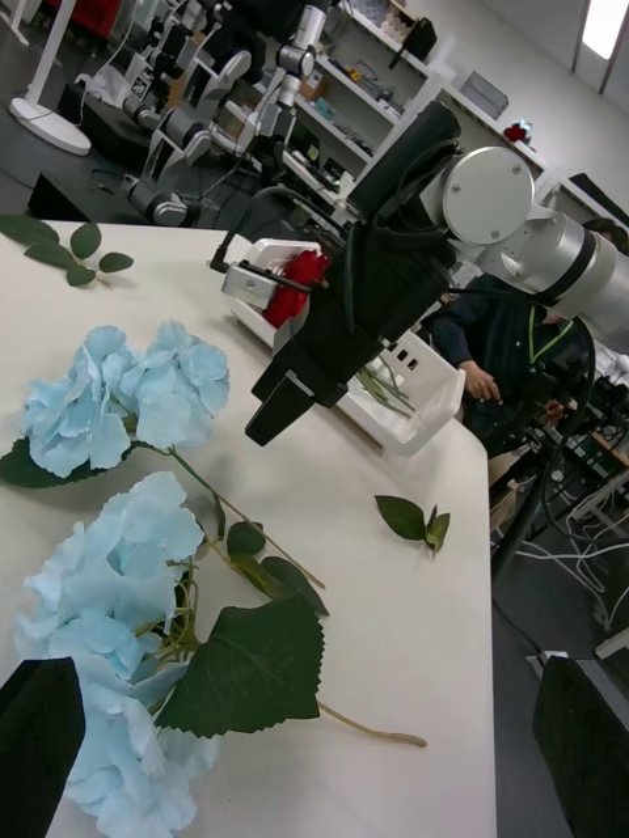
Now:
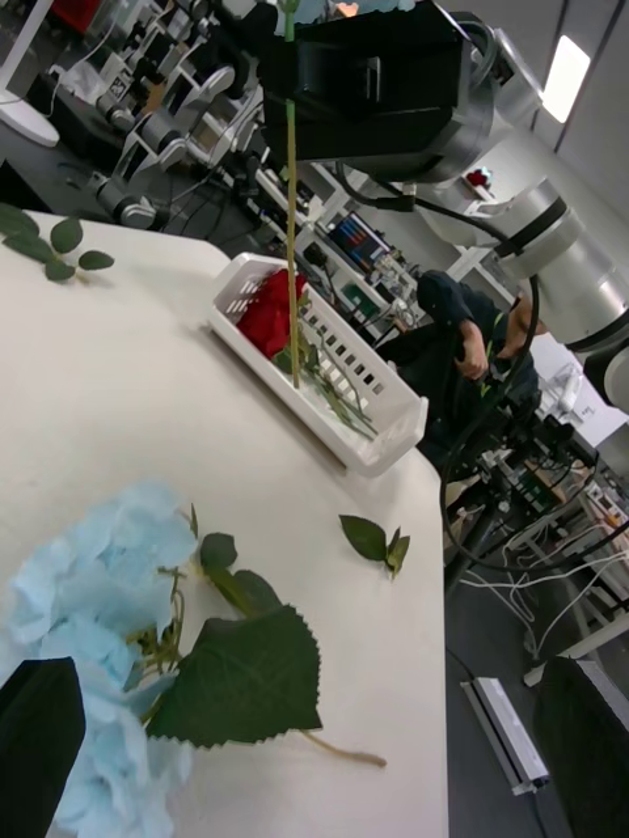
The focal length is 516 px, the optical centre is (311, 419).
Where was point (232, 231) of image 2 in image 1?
[265, 217]
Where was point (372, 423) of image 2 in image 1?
[409, 400]
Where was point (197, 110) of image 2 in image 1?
[217, 99]
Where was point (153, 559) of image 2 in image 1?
[163, 553]
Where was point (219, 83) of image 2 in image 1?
[236, 68]
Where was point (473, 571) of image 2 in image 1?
[534, 543]
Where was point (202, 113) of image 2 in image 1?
[223, 101]
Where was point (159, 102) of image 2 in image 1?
[179, 96]
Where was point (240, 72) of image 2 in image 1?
[256, 54]
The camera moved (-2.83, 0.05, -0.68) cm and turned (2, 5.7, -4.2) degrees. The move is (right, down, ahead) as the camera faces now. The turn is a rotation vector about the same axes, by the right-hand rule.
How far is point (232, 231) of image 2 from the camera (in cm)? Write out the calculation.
Same point in image 1: (265, 217)
Lens distortion: small
Without the rotation = (265, 217) rotated by (-2, -5.7, 4.2) degrees = (228, 230)
Parallax in x = 228 − 232 = -4 px, too small to triangulate
Depth ≈ 422.8 cm
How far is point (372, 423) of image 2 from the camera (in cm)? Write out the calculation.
Same point in image 1: (409, 400)
Lens distortion: small
Without the rotation = (409, 400) rotated by (-2, -5.7, 4.2) degrees = (357, 423)
Parallax in x = 357 − 372 = -15 px
Pixels from centre = 357 − 311 = 46 px
Depth = (focal length × move right − pixels from centre × move ahead) / parallax = (516 × (-2.83) − 46 × (-0.68)) / (-15) = (-1460.28 − (-31.28)) / (-15) = -1429 / (-15) = 95.3 cm
